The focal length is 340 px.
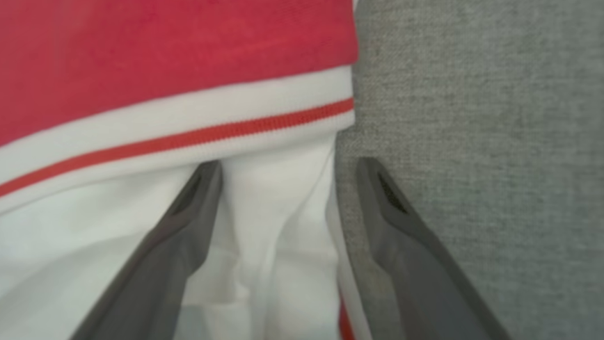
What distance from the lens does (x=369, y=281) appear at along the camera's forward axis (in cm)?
9.6

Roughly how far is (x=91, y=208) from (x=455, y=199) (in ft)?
0.34

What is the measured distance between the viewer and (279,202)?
0.10m

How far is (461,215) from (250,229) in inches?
2.17

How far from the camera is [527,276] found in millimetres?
87

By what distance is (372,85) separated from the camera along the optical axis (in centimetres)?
9.3

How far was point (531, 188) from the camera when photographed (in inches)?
3.38

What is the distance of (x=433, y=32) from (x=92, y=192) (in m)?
0.11

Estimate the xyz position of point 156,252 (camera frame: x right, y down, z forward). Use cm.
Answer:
(-3.1, 1.8, 7.3)

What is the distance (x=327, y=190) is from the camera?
0.311 ft

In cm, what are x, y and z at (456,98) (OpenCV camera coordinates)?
(3.9, -1.8, 8.9)

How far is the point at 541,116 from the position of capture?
0.278ft

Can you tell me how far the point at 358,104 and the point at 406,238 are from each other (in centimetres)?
3.7

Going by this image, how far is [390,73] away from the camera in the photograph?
0.09 meters

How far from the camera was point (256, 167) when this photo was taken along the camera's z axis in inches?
3.86

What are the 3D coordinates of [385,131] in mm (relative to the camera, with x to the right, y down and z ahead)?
(22, -10, 93)

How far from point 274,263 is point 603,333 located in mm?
79
